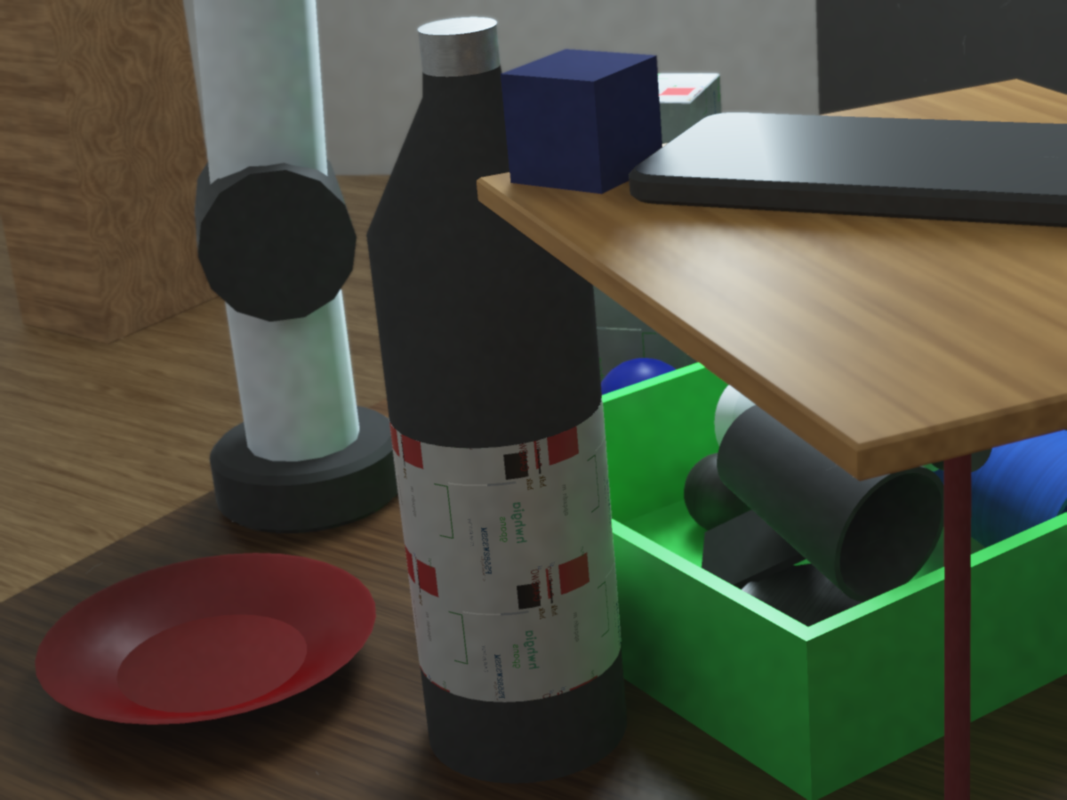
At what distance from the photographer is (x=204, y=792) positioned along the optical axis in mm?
808

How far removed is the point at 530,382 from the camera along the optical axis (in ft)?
2.386

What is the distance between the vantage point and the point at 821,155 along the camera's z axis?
51.9 centimetres

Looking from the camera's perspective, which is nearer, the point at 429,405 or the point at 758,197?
the point at 758,197

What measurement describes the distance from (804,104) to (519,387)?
320.9 cm

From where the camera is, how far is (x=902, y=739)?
0.785m

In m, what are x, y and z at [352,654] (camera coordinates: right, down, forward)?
(-0.083, 0.117, 0.865)

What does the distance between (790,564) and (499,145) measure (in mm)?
257

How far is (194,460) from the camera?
9.108 ft

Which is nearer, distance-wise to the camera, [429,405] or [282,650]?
[429,405]

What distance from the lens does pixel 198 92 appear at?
418.5 cm

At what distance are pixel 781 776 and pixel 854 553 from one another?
0.382 feet

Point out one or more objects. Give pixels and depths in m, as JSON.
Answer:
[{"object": "bottle", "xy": [494, 444], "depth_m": 0.734}, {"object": "block", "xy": [581, 118], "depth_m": 0.525}]

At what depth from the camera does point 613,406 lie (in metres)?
0.979

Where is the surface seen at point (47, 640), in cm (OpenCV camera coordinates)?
(-23.2, 11.5, 90.3)

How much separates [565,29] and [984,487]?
3130 millimetres

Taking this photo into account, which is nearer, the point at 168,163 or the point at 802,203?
the point at 802,203

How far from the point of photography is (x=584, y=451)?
75.4 cm
